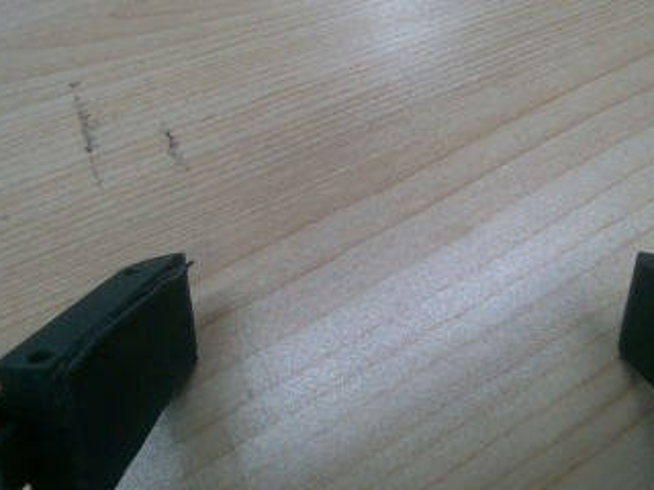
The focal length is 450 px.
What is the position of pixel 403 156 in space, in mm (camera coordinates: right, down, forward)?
(21, -24, 119)

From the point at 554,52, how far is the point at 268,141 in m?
0.093

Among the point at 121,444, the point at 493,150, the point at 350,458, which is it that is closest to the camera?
the point at 121,444

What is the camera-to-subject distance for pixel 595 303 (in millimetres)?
97

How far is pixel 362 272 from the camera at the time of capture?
105 millimetres

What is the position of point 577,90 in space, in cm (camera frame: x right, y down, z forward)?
(7.4, -4.5, 12.5)

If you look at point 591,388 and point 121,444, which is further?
point 591,388

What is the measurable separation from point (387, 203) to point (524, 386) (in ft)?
0.174

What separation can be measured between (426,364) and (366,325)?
0.015 meters

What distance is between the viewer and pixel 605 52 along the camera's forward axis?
13.1 cm

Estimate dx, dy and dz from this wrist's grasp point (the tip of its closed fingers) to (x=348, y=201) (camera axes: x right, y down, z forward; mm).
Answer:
(-12, -19, 1)

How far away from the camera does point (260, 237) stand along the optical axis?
0.111m

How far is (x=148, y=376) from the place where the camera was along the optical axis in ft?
0.240

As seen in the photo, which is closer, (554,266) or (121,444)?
(121,444)

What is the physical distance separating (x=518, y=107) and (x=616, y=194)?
0.119 ft

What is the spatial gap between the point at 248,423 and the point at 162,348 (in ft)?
0.089

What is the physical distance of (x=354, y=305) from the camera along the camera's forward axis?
101 mm

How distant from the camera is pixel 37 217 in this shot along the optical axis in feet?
0.389

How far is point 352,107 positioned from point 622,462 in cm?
10.7

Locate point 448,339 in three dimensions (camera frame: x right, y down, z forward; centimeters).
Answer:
(2.7, 2.1, 9.6)

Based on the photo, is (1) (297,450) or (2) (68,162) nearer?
(1) (297,450)

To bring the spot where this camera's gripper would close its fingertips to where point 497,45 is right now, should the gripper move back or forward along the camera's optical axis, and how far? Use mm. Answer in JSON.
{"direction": "forward", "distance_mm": 22}

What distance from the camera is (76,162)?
0.412ft

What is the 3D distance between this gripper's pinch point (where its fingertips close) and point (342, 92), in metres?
0.057

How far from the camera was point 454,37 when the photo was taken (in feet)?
0.452

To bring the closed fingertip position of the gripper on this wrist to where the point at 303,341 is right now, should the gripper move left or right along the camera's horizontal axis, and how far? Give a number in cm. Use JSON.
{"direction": "left", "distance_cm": 2.3}

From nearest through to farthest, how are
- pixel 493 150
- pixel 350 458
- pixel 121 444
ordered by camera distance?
pixel 121 444, pixel 350 458, pixel 493 150
